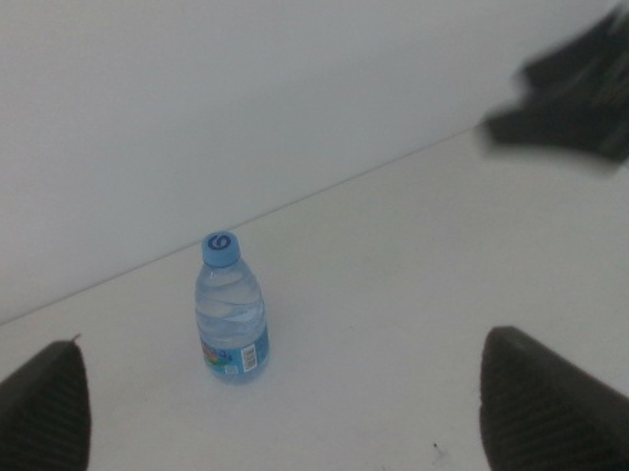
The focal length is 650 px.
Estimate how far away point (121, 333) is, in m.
0.687
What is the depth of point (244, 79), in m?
0.695
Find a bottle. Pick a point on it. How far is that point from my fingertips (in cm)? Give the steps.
Where the fingertips would meet: at (286, 382), depth ≈ 11.9 cm
Bottle: at (231, 307), depth ≈ 55.8 cm
Forward = object depth - fingertip depth = 55.8 - 11.9 = 43.9 cm
Right of the fingertips ≈ -3.3 cm
Down from the fingertips ≈ 5.0 cm
Total distance = √(forward² + right² + down²) = √(43.9² + (-3.3)² + 5.0²) = 44.3 cm
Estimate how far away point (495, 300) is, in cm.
65.8
